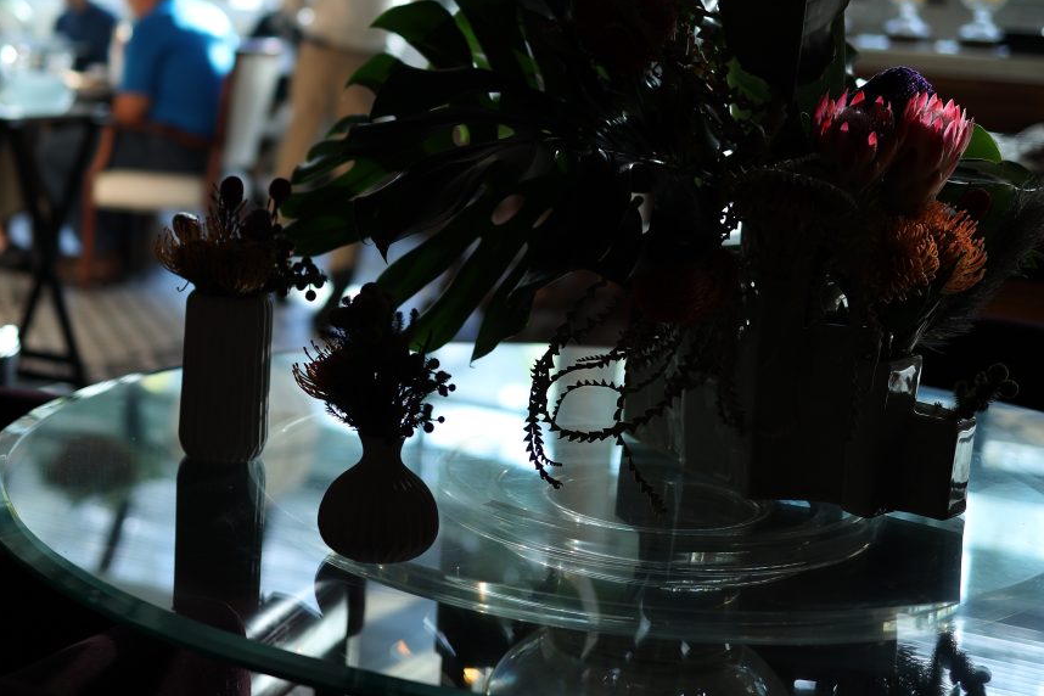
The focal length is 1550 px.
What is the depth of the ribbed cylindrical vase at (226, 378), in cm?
150.0
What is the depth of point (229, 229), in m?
1.508
